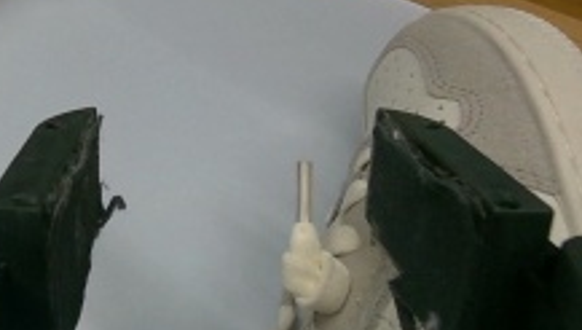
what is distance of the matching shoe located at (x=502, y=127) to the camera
about 5.3 in
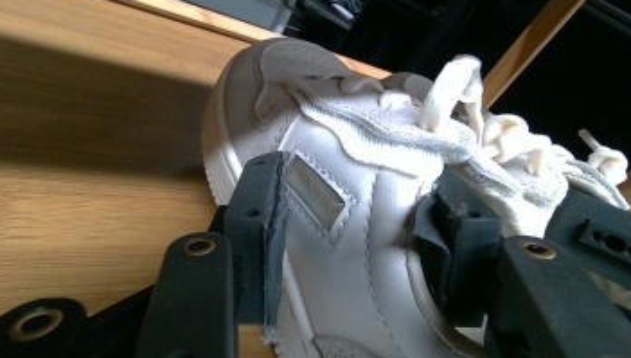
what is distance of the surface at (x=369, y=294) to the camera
about 3.3 in
